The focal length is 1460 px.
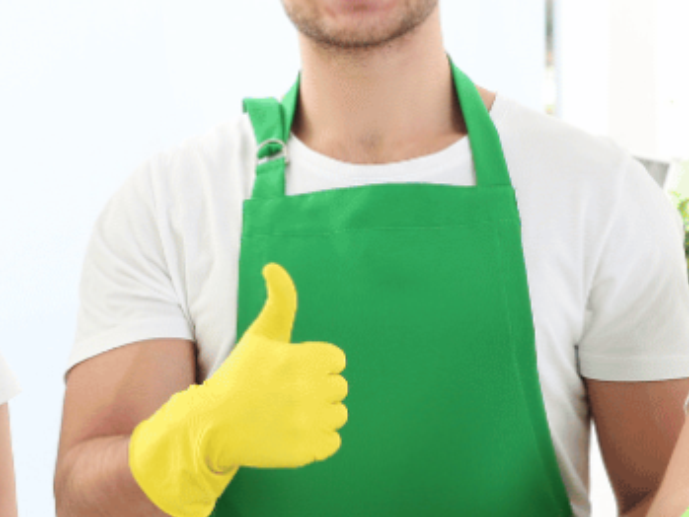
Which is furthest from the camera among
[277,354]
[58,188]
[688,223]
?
[58,188]

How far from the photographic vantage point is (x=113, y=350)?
1.37 meters

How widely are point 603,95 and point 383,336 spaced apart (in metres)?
2.79

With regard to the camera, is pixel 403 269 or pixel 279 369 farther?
pixel 403 269

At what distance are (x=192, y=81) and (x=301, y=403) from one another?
3078mm

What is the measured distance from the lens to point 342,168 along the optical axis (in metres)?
1.41

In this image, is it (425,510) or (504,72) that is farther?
(504,72)

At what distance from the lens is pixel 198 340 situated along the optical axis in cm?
140

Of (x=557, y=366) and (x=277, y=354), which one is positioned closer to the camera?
(x=277, y=354)

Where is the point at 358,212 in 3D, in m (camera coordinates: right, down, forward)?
(0.01, -0.04, 1.36)

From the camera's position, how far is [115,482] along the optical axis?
1.25 meters

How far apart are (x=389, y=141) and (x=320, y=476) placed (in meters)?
0.33

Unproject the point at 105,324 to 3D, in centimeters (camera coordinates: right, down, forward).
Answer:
(-22, 6, 138)

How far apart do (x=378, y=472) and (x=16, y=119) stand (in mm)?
2908

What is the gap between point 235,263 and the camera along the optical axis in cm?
138

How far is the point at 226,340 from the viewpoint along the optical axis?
137 centimetres

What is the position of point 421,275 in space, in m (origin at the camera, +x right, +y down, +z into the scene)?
(0.07, 0.02, 1.34)

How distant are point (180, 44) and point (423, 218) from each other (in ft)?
9.47

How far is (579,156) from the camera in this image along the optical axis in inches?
55.6

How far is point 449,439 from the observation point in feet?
4.31

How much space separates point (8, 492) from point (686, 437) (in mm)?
756

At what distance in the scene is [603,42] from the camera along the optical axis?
3.97 m

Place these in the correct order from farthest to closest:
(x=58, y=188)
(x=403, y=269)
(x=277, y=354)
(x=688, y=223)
(x=58, y=188)
(x=688, y=223)
(x=403, y=269)
(x=277, y=354)
